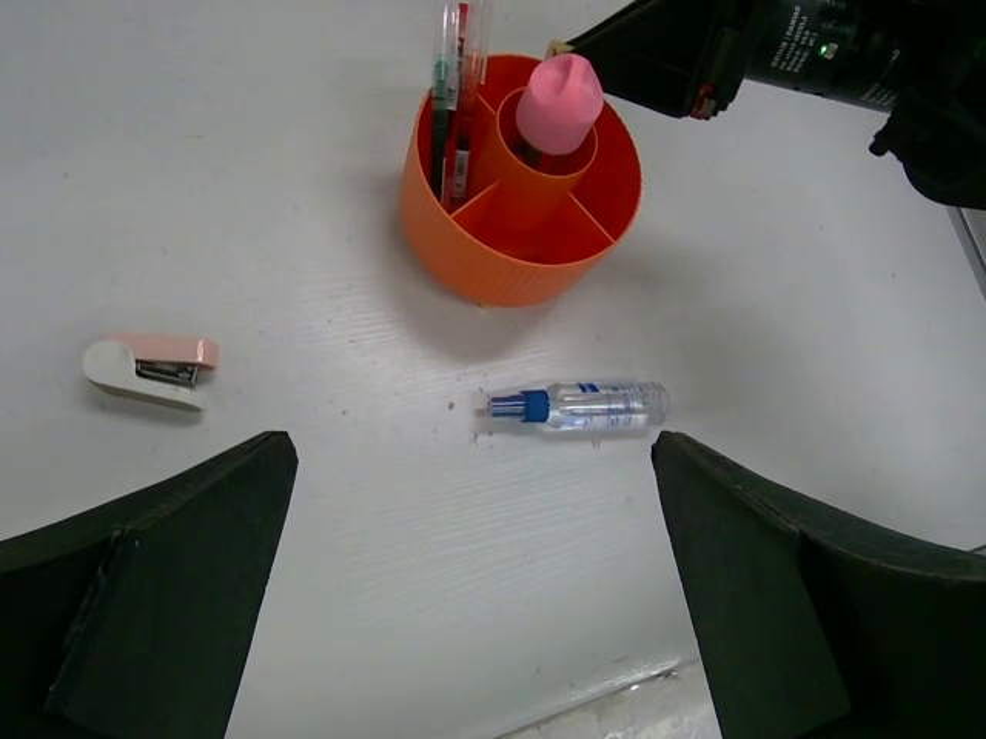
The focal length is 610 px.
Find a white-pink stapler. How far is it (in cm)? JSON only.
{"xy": [151, 368], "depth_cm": 33.7}
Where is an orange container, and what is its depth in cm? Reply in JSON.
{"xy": [529, 231], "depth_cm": 38.8}
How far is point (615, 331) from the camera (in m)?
0.458
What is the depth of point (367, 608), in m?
0.358
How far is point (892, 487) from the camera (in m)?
0.498
